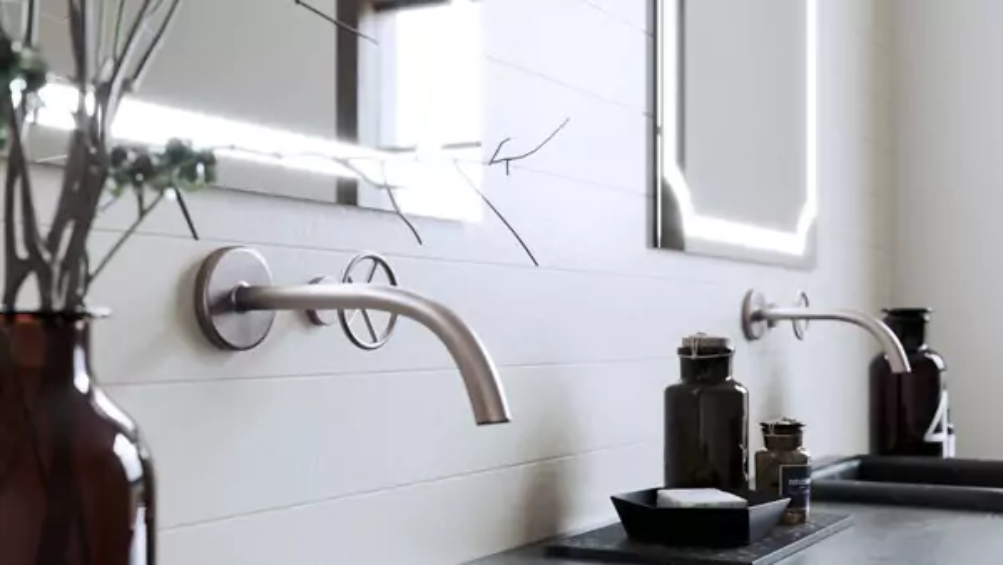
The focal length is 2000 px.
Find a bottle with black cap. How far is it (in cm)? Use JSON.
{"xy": [706, 420], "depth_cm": 159.5}
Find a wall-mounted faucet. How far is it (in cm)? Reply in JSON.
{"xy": [259, 301], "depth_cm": 124.0}
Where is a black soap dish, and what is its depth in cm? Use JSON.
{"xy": [699, 520], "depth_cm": 148.1}
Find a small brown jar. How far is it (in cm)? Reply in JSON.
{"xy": [786, 467], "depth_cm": 160.4}
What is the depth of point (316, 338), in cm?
131.3
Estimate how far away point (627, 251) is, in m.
1.68
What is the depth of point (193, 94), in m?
1.22
